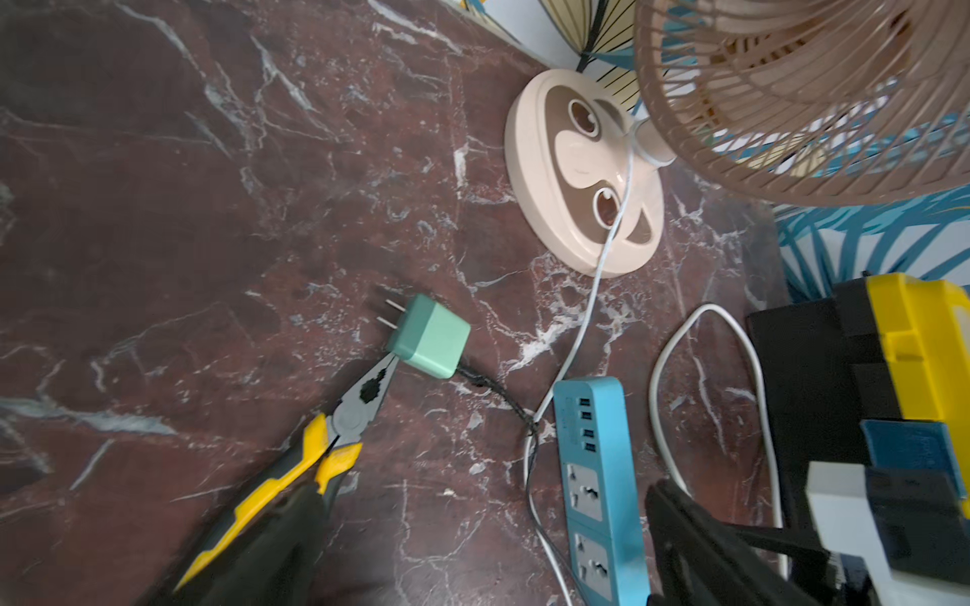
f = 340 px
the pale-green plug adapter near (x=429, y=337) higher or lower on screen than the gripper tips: Higher
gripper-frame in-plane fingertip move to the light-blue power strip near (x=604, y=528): Right: 8.7 cm, down: 16.1 cm
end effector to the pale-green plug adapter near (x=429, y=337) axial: 13.0 cm
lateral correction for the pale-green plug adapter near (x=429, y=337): Left
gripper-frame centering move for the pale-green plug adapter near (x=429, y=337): Left: 3.6 cm, down: 3.4 cm
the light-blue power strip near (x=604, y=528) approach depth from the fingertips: 8.7 cm
